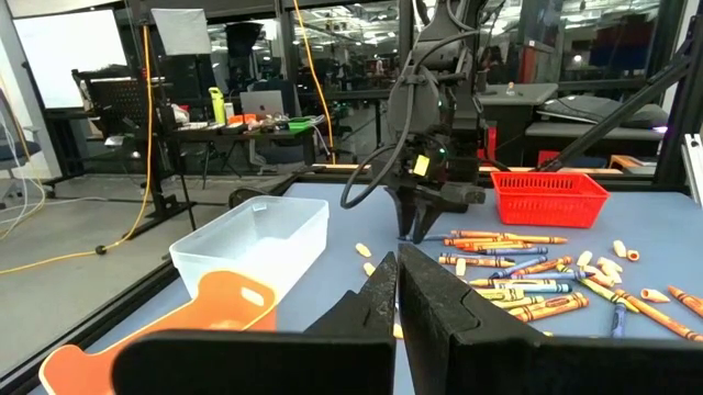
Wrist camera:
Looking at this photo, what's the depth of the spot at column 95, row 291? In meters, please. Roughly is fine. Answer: Maybe 1.95 meters.
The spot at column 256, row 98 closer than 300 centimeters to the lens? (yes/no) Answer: yes
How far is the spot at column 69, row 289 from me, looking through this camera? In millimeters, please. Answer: I'd estimate 1978 millimeters.
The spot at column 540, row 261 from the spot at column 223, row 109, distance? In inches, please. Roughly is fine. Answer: Approximately 94 inches.
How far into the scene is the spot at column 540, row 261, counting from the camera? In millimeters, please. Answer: 441 millimeters.
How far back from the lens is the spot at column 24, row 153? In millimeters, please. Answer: Roughly 3598 millimeters from the viewpoint.
